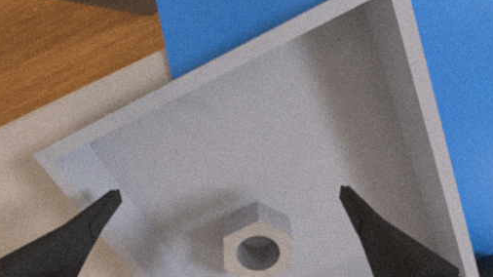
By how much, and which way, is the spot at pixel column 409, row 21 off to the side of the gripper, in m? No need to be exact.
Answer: Right 0.07 m.
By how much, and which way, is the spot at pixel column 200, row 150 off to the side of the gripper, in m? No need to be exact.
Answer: Left 0.02 m.
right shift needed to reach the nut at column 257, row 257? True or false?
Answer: True.
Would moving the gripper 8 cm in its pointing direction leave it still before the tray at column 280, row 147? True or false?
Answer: False.
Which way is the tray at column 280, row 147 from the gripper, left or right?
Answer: Right.
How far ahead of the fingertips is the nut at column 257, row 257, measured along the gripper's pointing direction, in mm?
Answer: 28 mm.
